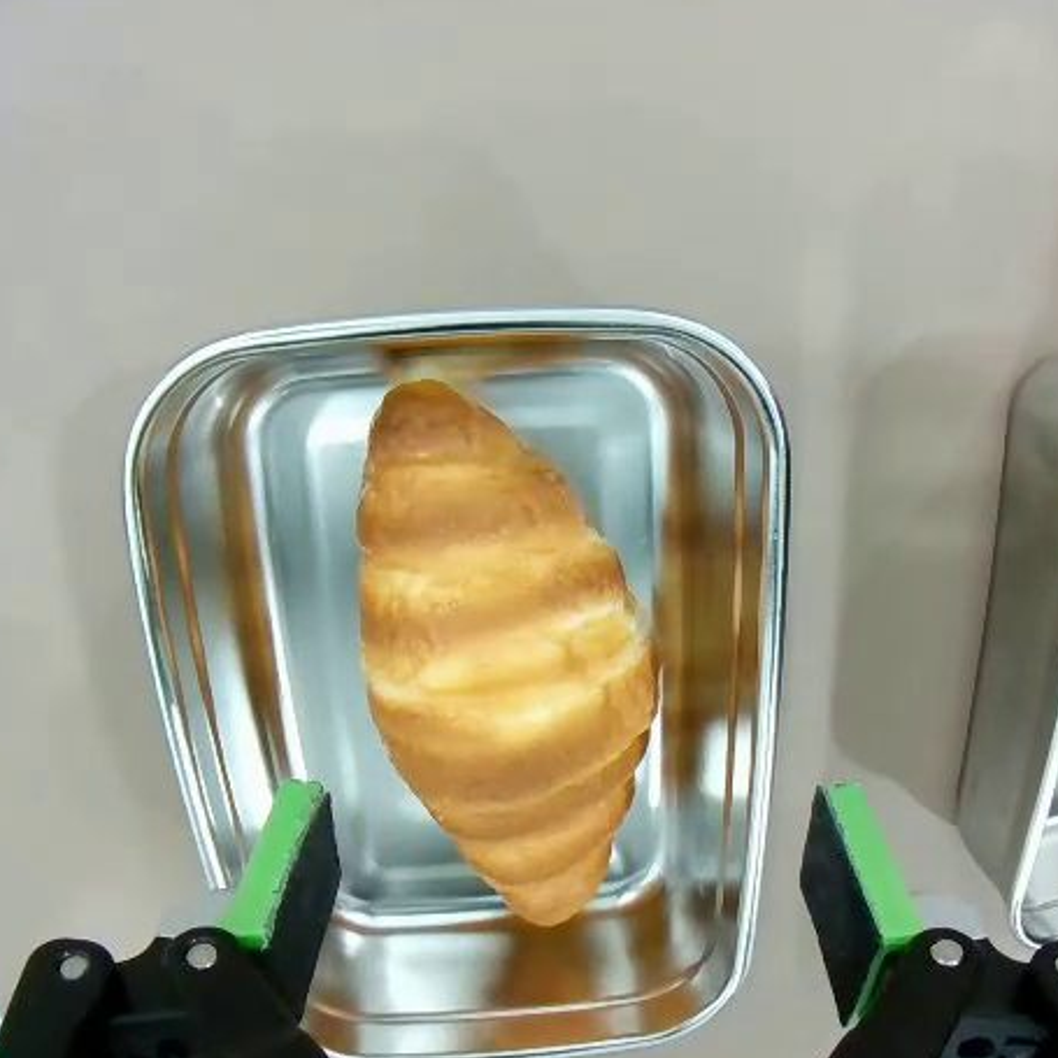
With pixel columns counted from the left edge, is the steel container at column 161, row 656's column minus the centre column negative or positive? -> negative
Nudging the steel container at column 161, row 656 so it sits further from the image's vertical centre line means moving it which way, right or left? -> left
